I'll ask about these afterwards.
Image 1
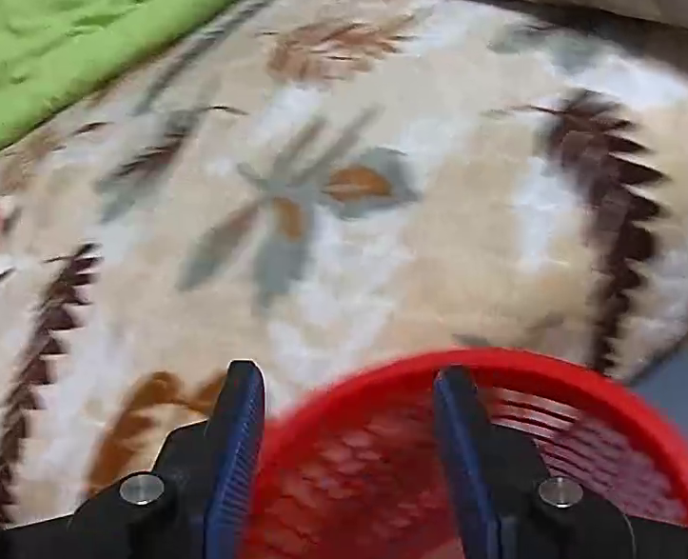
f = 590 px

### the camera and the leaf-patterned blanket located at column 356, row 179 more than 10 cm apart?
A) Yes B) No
A)

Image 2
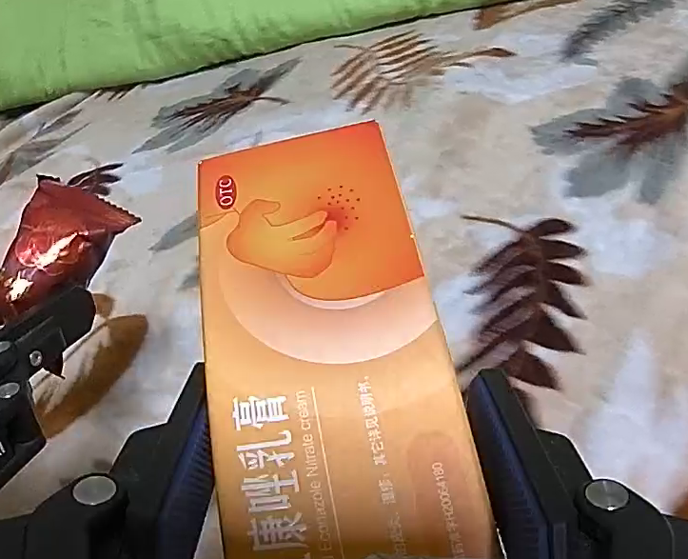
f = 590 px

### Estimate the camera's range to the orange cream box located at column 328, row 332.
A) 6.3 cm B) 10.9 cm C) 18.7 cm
B)

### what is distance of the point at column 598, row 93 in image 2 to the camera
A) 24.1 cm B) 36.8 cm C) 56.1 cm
B)

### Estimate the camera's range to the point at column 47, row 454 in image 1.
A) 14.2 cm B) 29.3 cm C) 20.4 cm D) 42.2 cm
B)

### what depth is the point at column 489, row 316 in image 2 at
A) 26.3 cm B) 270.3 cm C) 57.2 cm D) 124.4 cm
A)

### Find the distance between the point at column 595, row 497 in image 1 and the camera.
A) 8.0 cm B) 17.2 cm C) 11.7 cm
A)

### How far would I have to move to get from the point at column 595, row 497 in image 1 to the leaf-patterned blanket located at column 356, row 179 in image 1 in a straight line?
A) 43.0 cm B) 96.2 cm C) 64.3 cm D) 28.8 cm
D)

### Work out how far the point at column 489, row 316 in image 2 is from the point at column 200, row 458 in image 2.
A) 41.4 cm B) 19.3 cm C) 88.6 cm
B)

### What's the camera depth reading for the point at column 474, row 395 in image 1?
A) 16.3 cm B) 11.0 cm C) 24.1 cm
B)

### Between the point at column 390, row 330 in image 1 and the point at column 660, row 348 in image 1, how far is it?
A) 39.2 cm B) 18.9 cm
B)

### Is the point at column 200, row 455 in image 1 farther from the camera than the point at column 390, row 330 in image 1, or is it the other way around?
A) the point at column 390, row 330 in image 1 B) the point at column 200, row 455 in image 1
A)

